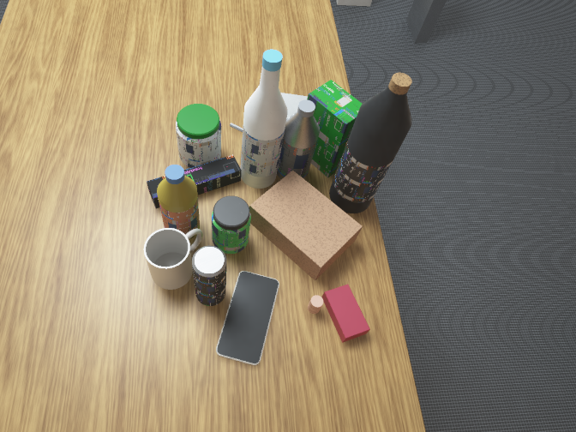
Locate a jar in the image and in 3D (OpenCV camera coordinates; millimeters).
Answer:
(231, 224), at (-96, 14, 752)

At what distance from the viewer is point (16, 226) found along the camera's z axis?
80.9 cm

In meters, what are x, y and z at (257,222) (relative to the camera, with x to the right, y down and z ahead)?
(-0.058, 0.012, 0.850)

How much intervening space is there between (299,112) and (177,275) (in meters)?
0.352

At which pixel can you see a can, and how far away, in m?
(209,275), 0.669 m

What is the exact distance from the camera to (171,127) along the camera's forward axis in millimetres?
976

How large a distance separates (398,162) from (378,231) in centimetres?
123.5

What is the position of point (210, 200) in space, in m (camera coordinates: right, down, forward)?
(-0.155, -0.032, 0.893)

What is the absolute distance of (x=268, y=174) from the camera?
0.888 meters

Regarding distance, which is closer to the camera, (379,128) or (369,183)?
(379,128)

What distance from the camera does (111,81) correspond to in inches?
40.34

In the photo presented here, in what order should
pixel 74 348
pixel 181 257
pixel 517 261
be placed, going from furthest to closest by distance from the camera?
pixel 517 261 > pixel 181 257 > pixel 74 348

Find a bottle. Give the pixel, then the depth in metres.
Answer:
(178, 201), 0.731 metres

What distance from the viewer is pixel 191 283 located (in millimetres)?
798

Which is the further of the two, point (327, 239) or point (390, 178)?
point (390, 178)

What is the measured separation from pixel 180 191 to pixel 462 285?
4.572 feet

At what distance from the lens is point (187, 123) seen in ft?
2.773

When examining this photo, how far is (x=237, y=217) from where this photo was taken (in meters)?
0.761

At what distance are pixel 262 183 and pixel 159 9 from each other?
0.623 metres

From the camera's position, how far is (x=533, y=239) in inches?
76.45
